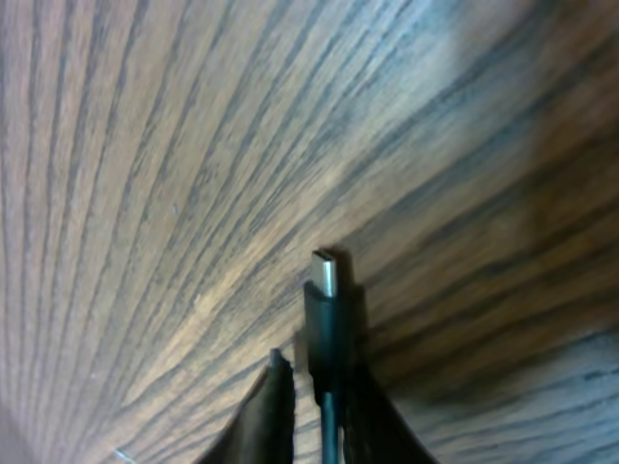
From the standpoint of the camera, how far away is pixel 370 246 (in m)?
0.079

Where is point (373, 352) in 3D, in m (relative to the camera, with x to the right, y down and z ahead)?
(0.014, 0.026, 0.090)

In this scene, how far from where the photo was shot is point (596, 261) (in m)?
0.060

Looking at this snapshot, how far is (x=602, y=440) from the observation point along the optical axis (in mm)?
71

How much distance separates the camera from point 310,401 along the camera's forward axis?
108mm

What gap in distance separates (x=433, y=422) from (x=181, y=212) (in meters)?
0.075

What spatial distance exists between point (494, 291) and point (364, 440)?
3.2 centimetres

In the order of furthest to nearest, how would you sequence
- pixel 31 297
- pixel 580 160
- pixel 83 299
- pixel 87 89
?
pixel 31 297 > pixel 83 299 > pixel 87 89 > pixel 580 160

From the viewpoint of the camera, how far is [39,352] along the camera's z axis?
0.188 m

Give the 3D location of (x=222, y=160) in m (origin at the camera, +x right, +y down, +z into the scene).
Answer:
(-0.018, -0.015, 0.089)

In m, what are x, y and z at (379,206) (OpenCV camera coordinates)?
(0.013, -0.005, 0.075)

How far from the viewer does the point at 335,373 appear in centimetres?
8.9

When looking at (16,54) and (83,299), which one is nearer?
(16,54)

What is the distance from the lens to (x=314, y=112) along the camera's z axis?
0.074m

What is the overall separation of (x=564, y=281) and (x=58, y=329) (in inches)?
6.91

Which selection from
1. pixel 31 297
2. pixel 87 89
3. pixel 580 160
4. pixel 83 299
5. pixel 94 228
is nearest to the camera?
pixel 580 160

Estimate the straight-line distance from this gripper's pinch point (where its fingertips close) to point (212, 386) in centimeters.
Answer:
4.9

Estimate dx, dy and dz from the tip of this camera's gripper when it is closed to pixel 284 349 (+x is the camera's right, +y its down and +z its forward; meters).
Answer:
(-0.010, -0.005, 0.009)

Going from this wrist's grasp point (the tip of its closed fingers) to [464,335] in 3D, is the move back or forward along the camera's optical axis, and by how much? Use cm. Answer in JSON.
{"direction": "back", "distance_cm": 1.8}

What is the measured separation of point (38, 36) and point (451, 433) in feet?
0.433

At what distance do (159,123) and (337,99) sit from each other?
0.044 m

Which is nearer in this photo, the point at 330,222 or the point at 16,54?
the point at 330,222

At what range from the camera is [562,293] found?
6.4 centimetres

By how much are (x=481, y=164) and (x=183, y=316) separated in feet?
0.298

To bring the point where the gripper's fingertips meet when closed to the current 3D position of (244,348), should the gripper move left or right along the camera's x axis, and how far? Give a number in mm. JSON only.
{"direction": "left", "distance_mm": 21}

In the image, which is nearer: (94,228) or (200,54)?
(200,54)

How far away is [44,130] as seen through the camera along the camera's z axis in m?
0.117
